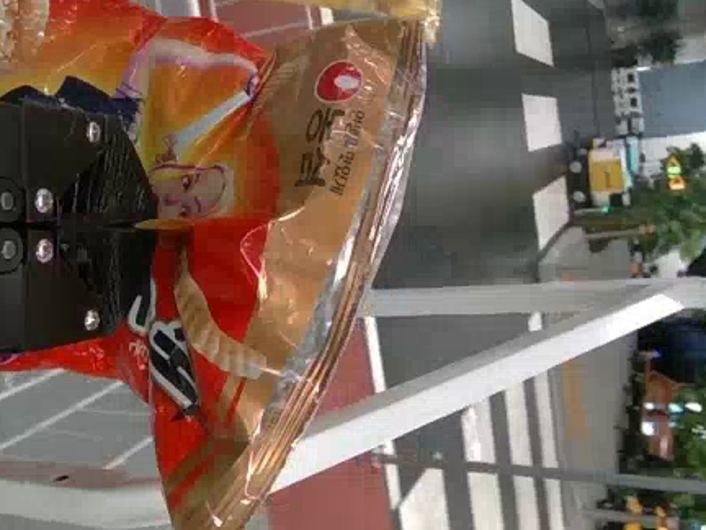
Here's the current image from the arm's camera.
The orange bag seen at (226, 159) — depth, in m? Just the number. 0.197
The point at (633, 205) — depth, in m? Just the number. 6.709
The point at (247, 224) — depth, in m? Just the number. 0.170
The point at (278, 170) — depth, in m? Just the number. 0.183
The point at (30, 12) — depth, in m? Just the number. 0.216
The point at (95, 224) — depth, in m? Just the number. 0.153
